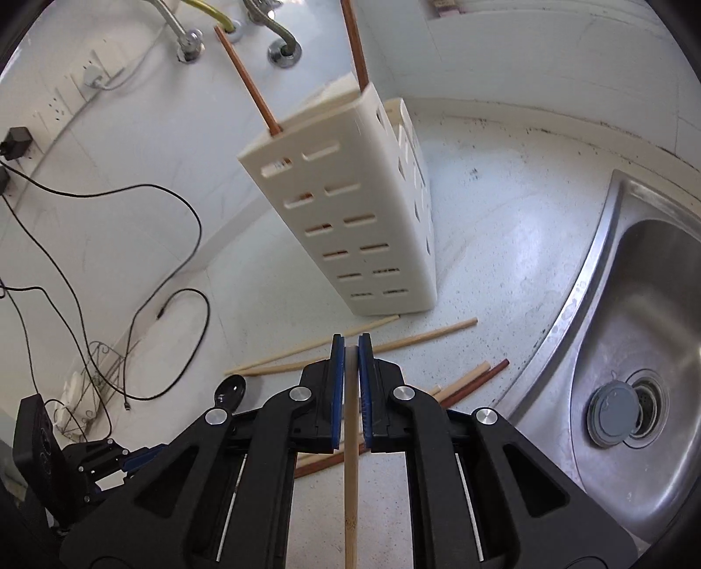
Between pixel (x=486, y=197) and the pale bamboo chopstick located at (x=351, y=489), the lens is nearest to the pale bamboo chopstick located at (x=351, y=489).
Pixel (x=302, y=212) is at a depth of 15.4 cm.
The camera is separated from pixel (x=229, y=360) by 27.8 cm.
